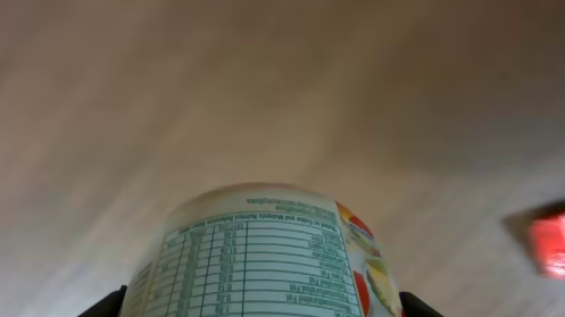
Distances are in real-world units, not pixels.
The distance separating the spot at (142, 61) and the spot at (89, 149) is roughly 2.7 inches.
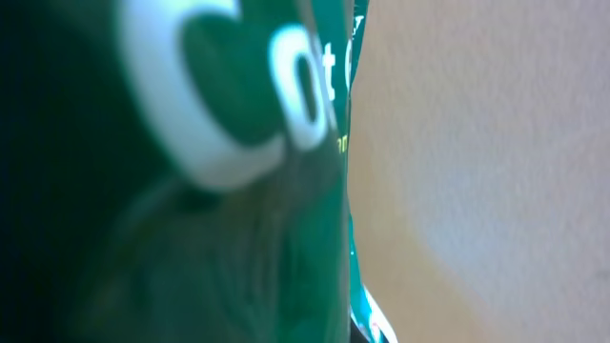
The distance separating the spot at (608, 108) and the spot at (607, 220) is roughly 2.5 inches.
